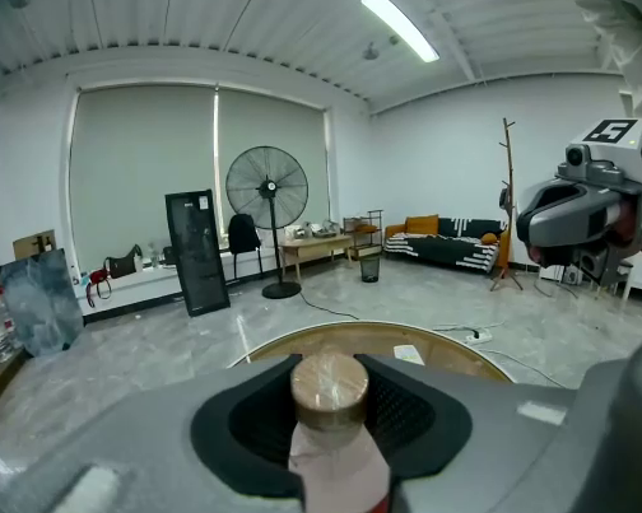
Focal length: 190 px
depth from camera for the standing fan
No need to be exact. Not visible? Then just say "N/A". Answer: 1.8 metres.
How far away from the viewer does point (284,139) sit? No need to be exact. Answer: 2.5 metres.
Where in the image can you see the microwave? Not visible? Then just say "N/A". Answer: N/A
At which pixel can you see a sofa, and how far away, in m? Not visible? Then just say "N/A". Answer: (454,247), 2.1 metres
